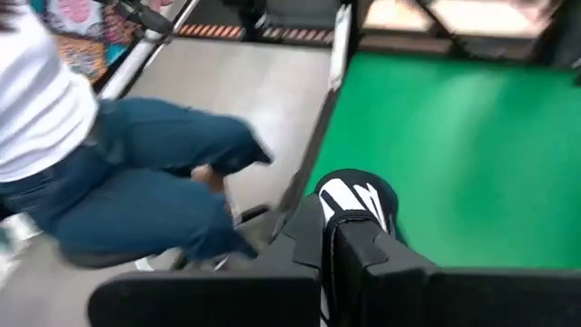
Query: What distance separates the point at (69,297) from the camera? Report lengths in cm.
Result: 139.4
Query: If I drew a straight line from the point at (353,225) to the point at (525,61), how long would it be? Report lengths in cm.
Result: 65.4
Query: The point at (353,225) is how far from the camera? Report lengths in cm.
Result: 7.8
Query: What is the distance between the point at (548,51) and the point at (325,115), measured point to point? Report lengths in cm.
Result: 40.8
